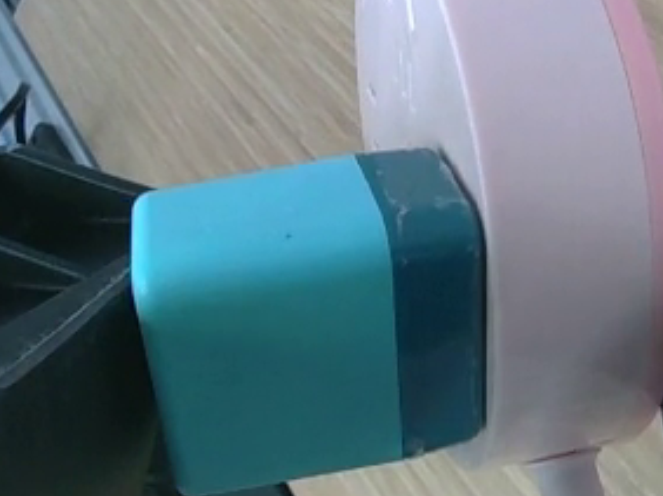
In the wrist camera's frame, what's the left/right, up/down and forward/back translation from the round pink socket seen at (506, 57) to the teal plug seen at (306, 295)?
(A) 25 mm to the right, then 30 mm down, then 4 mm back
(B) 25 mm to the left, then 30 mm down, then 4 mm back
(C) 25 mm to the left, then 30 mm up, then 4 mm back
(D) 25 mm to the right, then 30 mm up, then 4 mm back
(B) 25 mm to the left, then 30 mm down, then 4 mm back
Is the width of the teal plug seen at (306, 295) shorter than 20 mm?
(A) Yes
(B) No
(B) No
